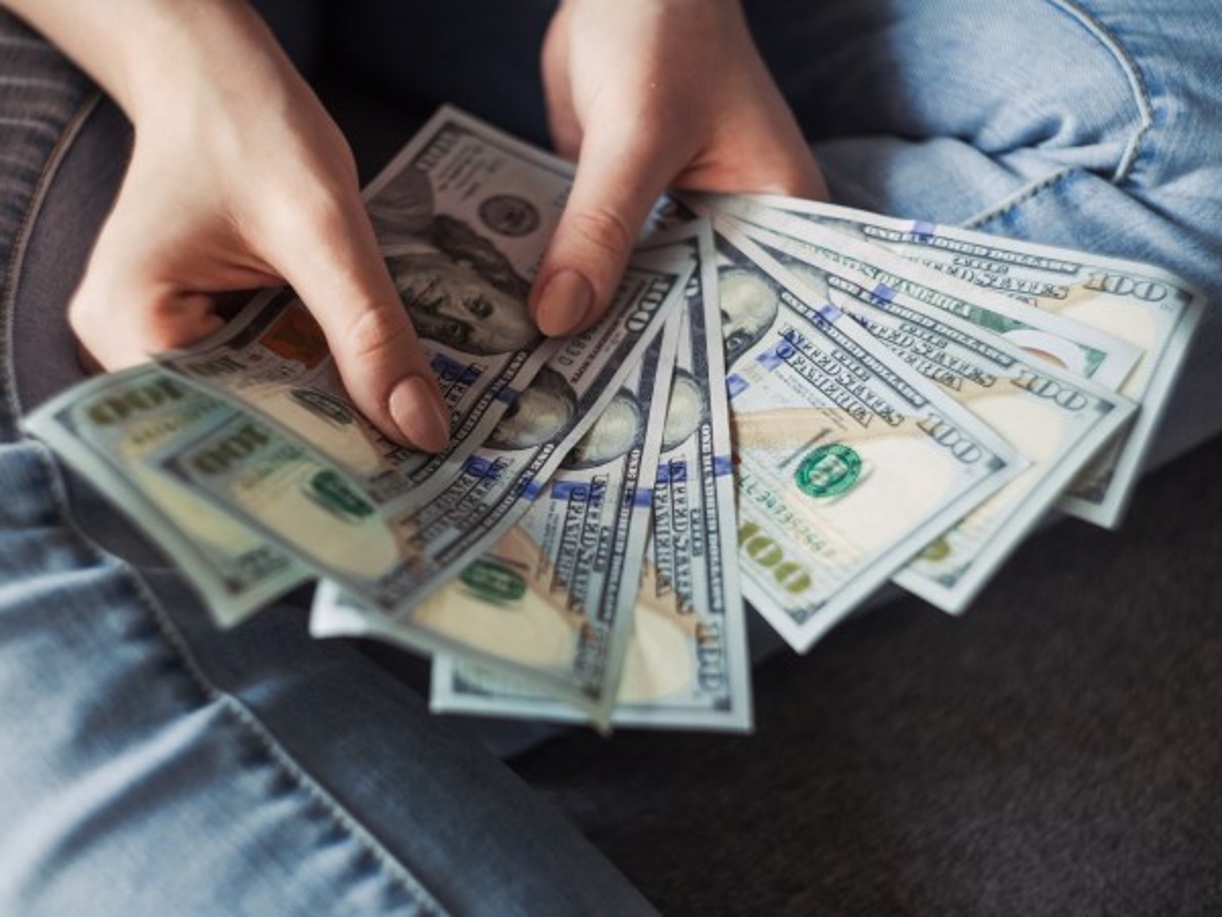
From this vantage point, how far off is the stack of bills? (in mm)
422
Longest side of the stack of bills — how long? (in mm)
258
